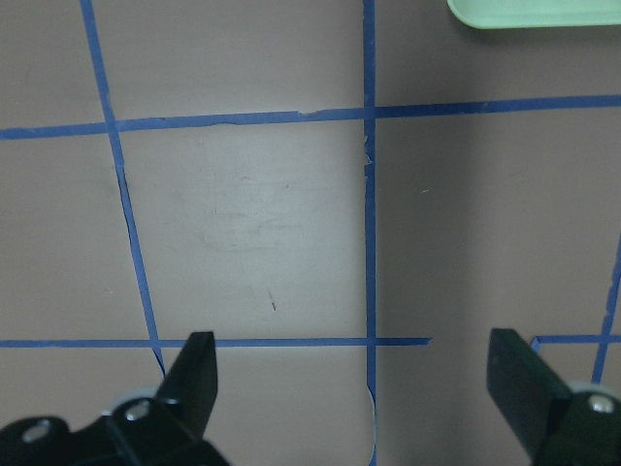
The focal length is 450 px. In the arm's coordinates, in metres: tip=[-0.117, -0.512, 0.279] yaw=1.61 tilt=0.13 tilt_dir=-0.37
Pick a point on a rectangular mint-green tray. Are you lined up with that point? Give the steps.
Rectangular mint-green tray: pixel (479, 18)
Spot straight below the gripper: (352, 176)
Error right in the image ≈ 0.104 m
Error up in the image ≈ 0.131 m
Image right, in the arm's axes = (cos(yaw), sin(yaw)) = (cos(1.61), sin(1.61)) = (-0.039, 0.999)
Image up, in the arm's axes = (-sin(yaw), cos(yaw)) = (-0.999, -0.039)
Move = error right · image right + error up · image up = 0.104 · (-0.039, 0.999) + 0.131 · (-0.999, -0.039) = (-0.135, 0.099) m
New position = tip + move = (-0.117, -0.512) + (-0.135, 0.099) = (-0.252, -0.413) m
Length of the move = √((-0.135)² + 0.099²) = 0.167 m
Lined up (within 0.02 m)? 0.167 ≥ 0.02, so no
